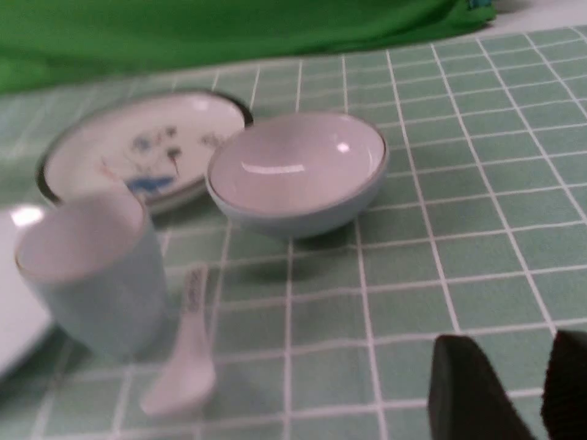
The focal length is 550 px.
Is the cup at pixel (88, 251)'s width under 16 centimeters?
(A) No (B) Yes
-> (B) Yes
